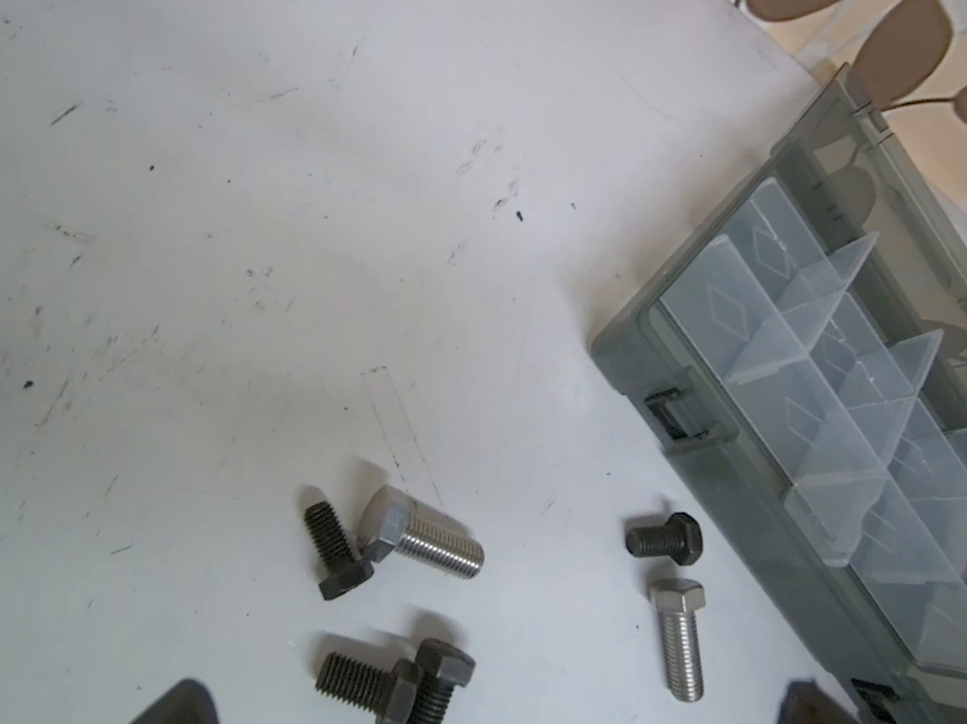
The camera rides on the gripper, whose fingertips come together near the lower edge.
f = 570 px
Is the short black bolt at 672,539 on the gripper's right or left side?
Right
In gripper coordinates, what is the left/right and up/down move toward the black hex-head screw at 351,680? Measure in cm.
5.1 cm left, then 8.8 cm down
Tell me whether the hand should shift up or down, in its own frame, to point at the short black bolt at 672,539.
Down
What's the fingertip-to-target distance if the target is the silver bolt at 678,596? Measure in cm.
Approx. 19.8 cm
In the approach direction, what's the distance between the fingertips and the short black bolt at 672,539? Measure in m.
Approx. 0.154 m
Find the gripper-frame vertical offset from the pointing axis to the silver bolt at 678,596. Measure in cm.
11.3 cm down
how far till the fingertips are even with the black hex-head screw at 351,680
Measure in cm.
Approx. 7.6 cm
